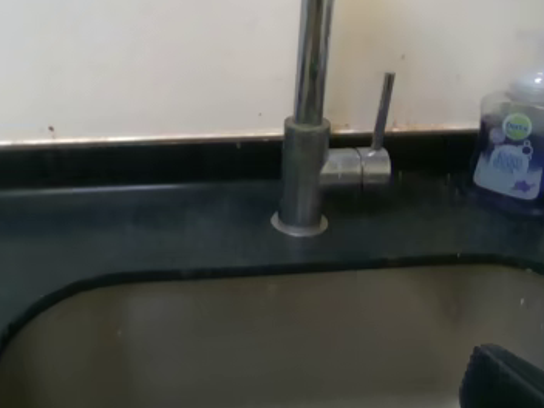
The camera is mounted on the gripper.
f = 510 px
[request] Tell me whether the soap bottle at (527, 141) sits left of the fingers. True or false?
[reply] false
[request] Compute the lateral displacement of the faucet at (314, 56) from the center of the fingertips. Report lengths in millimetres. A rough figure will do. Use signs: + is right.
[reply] 64
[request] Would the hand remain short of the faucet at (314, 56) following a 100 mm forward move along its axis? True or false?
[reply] true
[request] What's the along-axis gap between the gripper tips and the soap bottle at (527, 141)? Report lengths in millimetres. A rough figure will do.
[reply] 346
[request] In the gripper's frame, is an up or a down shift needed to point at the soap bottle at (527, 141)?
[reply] down
